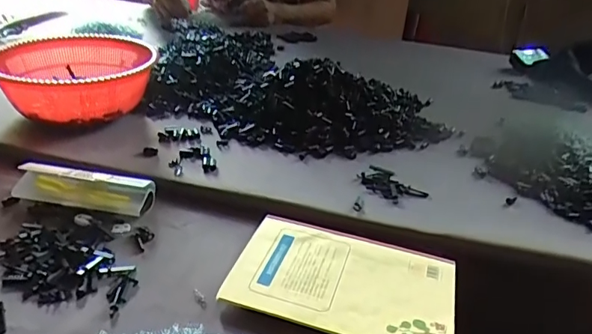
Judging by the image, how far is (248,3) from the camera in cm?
141.6

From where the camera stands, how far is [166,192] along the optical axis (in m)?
0.60

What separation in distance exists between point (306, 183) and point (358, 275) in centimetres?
18.2

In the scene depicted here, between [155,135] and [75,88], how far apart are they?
12.2 centimetres

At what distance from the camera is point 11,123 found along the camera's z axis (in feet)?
2.33

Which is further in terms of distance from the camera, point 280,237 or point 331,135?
point 331,135

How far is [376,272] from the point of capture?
19.48 inches

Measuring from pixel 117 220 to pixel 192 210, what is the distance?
8.5 cm

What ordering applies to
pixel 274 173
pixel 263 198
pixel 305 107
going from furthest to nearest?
pixel 305 107, pixel 274 173, pixel 263 198

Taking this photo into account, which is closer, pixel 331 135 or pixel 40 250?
pixel 40 250

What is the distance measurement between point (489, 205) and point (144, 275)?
411 millimetres

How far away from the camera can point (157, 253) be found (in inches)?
20.29

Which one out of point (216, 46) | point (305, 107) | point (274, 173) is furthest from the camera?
point (216, 46)

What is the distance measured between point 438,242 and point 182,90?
0.50 meters

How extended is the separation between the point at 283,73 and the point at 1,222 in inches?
18.23

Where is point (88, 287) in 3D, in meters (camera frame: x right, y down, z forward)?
(-0.193, 0.112, 0.459)

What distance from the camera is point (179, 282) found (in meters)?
0.48

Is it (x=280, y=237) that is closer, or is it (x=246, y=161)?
(x=280, y=237)

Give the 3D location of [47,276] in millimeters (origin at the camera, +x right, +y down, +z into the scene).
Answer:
(-234, 103, 464)

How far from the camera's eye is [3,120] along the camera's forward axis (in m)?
0.72

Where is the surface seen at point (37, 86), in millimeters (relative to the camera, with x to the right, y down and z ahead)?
(-346, -107, 659)

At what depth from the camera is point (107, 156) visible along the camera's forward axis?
64.9 centimetres

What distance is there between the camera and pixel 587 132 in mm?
869
